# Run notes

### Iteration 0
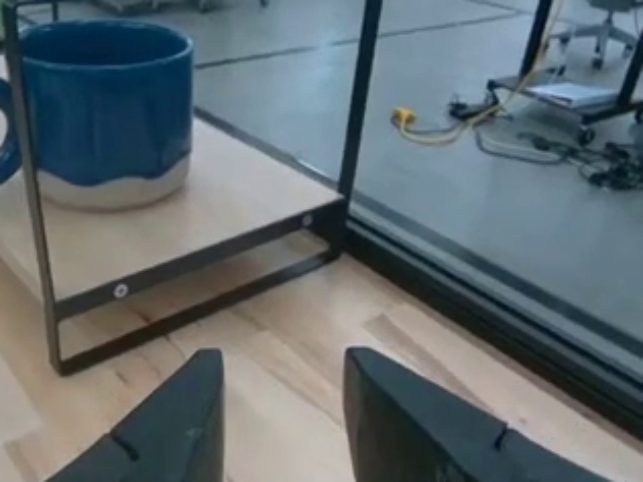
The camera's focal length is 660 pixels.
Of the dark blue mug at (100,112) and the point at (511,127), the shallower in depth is the dark blue mug at (100,112).

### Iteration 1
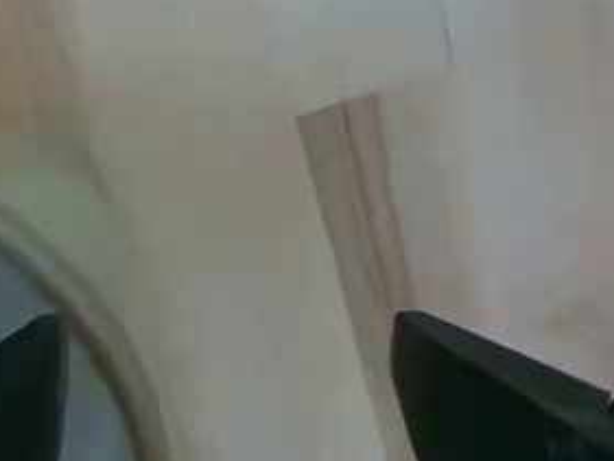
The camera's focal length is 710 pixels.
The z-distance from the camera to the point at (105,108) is 0.179 m.
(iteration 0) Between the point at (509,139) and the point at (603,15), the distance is 1.207 m.
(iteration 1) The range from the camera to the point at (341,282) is 0.204 m.
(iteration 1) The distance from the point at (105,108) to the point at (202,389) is 0.084 m.
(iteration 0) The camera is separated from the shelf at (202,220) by 0.380 m.
